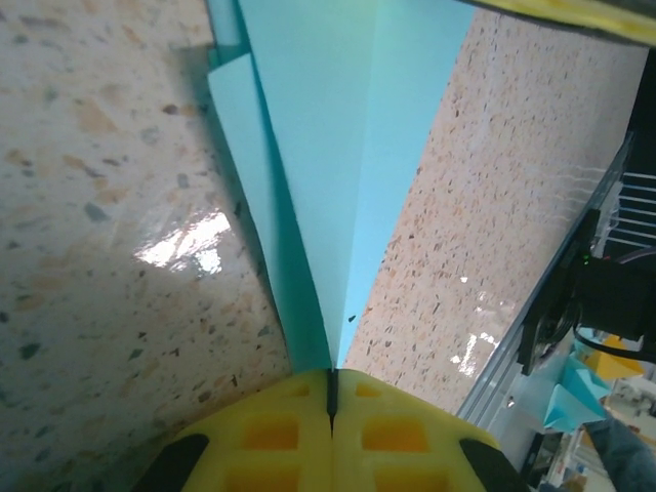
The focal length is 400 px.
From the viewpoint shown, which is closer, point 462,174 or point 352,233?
point 352,233

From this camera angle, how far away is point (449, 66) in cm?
10.0

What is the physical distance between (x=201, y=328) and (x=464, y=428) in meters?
0.048

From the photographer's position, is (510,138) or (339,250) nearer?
(339,250)

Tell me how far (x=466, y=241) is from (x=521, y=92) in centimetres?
6.5

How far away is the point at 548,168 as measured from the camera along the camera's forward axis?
23.4 cm

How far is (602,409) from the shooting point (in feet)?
2.116

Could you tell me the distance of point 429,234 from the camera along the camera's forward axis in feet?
0.434

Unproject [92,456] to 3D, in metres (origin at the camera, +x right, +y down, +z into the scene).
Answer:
(-0.036, 0.033, 0.061)

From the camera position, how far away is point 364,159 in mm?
83

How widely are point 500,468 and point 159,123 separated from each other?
0.224ft

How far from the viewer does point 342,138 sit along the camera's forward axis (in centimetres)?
7.5

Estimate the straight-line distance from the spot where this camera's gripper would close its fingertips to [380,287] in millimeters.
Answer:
35

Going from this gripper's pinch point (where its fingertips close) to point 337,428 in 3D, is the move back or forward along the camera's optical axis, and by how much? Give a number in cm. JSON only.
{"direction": "back", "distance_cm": 2.7}

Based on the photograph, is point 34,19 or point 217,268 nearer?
point 34,19

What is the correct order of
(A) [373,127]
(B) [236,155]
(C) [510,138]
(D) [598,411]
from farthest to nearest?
(D) [598,411] → (C) [510,138] → (A) [373,127] → (B) [236,155]

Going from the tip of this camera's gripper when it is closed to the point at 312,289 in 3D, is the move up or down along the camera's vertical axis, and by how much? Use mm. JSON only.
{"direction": "up", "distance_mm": 25}

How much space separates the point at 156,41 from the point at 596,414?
81.3cm

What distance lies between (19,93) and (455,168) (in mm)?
119

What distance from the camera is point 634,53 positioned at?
362 mm

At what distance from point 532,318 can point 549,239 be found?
0.203 feet

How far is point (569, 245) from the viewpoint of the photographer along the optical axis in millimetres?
371

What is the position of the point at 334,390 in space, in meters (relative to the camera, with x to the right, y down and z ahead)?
(0.001, 0.028, 0.077)

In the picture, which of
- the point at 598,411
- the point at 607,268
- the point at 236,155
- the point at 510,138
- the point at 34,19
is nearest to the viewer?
the point at 34,19

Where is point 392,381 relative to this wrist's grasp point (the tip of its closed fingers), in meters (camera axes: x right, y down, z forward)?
(0.022, 0.014, 0.049)

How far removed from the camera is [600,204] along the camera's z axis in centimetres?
46.7

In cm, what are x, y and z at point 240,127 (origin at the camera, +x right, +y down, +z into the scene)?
(-1.4, -1.8, 6.2)
